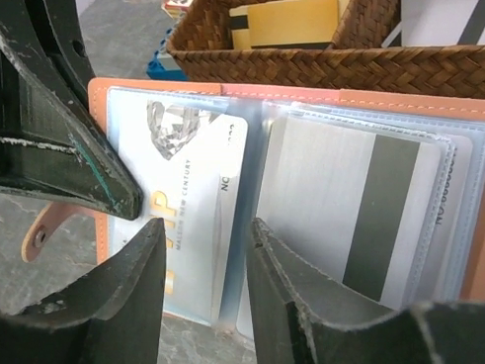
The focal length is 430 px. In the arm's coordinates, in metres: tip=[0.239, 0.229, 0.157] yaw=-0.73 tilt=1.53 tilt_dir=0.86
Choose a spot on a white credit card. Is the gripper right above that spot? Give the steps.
White credit card: at (179, 141)
Going straight down, the gripper lands at: (220, 240)
Gap right in the picture ≈ -0.005 m
Gap up in the picture ≈ 0.031 m
Picture right, in the arm's axes = (cos(yaw), sin(yaw)) = (cos(-0.73), sin(-0.73)) = (0.745, -0.667)
Picture up, in the arm's axes = (-sin(yaw), cos(yaw)) = (0.667, 0.745)
Move = gap right × picture right + gap up × picture up = -0.005 × (0.745, -0.667) + 0.031 × (0.667, 0.745) = (0.017, 0.026) m
Target = tip + move = (0.239, 0.229) + (0.017, 0.026) = (0.256, 0.255) m
Length of the move = √(0.017² + 0.026²) = 0.031 m
Lined up (within 0.02 m)? 0.031 ≥ 0.02, so no
